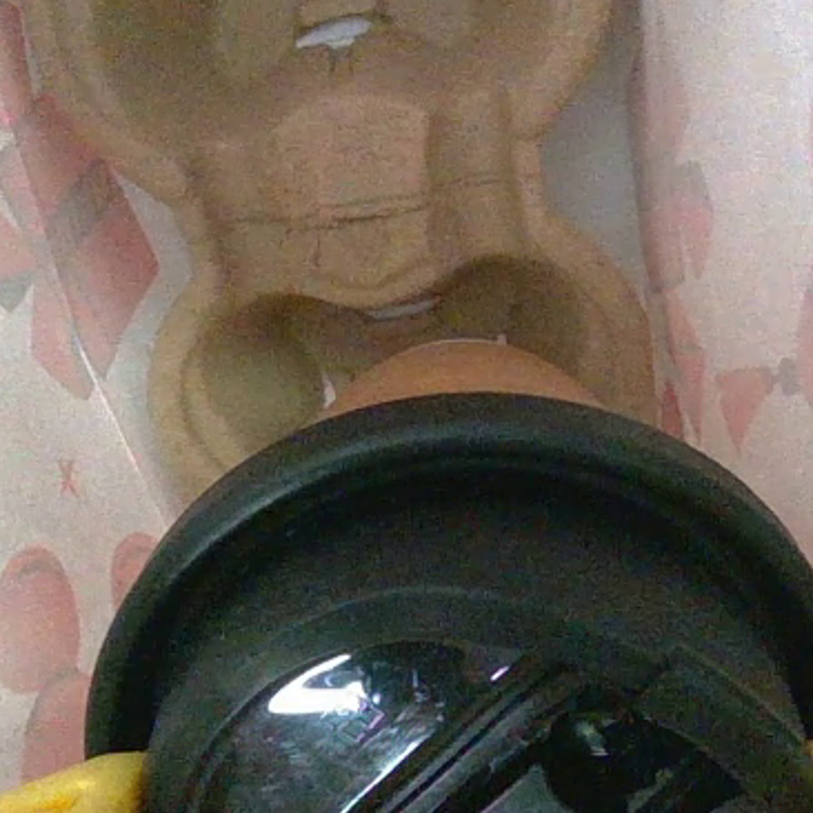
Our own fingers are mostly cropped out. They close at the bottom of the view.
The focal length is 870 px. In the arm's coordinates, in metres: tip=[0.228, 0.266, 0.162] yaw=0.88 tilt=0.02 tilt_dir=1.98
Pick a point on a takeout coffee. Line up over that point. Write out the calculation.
Takeout coffee: pixel (474, 671)
Spot straight below the gripper: (474, 800)
Offset right in the image ≈ 0.000 m
Offset up in the image ≈ 0.025 m
Image right, in the arm's axes = (cos(yaw), sin(yaw)) = (cos(0.88), sin(0.88)) = (0.637, 0.771)
Image up, in the arm's axes = (-sin(yaw), cos(yaw)) = (-0.771, 0.637)
Move = offset right × image right + offset up × image up = 0.000 × (0.637, 0.771) + 0.025 × (-0.771, 0.637) = (-0.019, 0.016) m
Goal = tip + move = (0.228, 0.266) + (-0.019, 0.016) = (0.209, 0.282) m
Distance to move = √((-0.019)² + 0.016²) = 0.025 m
Lined up before the move (within 0.02 m)? 0.025 ≥ 0.02, so no
